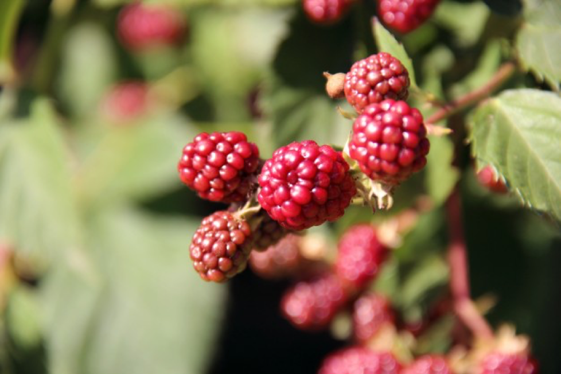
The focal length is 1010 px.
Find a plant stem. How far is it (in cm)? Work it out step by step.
Position in the image: (462, 272)
Edge pixels: (456, 186), (474, 335)
Apparent size = √((474 - 456)² + (335 - 186)²) = 150 px
Physical size ≈ 3.6 cm
Depth = focal length · physical size / apparent size = 1010 · 3.6 / 150 = 24.2 cm
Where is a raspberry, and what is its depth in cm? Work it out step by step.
Position in the image: (306, 185)
Edge pixels: (257, 195), (351, 177)
Apparent size = √((351 - 257)² + (195 - 177)²) = 96 px
Physical size ≈ 1.7 cm
Depth = focal length · physical size / apparent size = 1010 · 1.7 / 96 = 17.9 cm
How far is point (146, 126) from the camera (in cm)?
32.8
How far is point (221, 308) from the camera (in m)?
0.31
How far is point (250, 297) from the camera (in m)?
0.36
